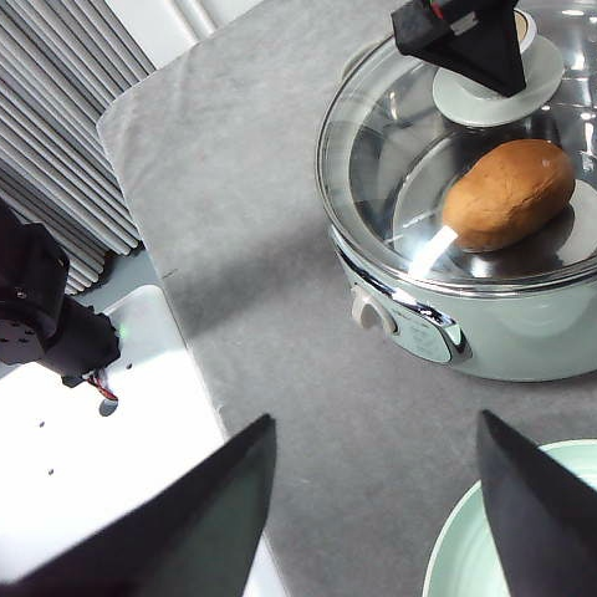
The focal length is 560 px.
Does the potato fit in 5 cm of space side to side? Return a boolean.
False

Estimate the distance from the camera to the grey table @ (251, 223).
55.3 cm or so.

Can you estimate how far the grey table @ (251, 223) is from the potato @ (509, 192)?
Approximately 28.6 cm.

